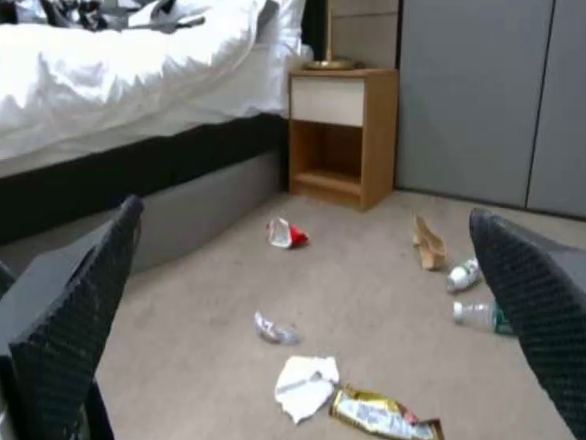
Where in the image do you see a tissue, and how far from the camera (in inches)?
Answer:
(305, 385), 29.4 in
